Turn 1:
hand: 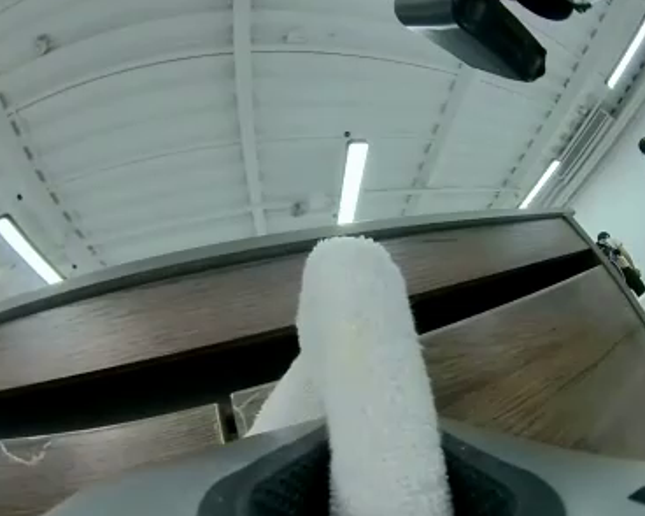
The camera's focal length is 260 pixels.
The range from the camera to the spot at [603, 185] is 9.6 feet.
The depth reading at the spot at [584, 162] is 9.9 feet.
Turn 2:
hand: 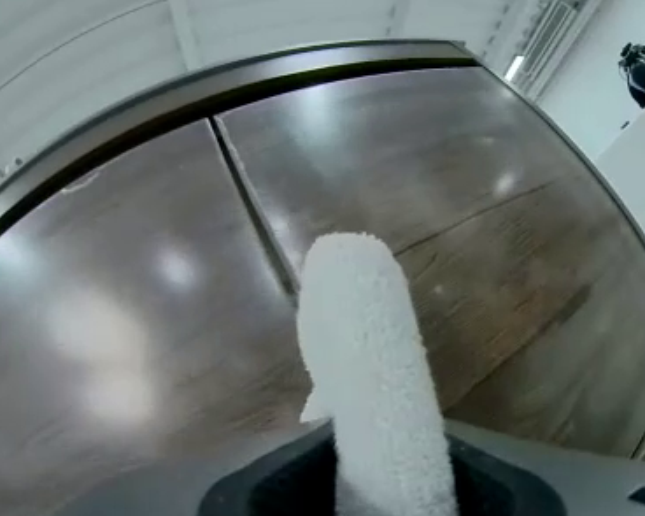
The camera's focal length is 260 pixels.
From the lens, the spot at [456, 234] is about 0.6 feet away.
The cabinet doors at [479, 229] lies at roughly 0.6 feet from the camera.
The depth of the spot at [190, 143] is 0.7 feet.
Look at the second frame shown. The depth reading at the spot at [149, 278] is 0.5 feet.
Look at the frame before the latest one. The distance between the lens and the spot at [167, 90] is 5.8 feet.
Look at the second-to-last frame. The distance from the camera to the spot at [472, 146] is 9.5 feet.
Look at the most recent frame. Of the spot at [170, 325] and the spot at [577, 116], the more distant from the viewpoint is the spot at [577, 116].
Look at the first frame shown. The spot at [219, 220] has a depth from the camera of 9.5 feet.
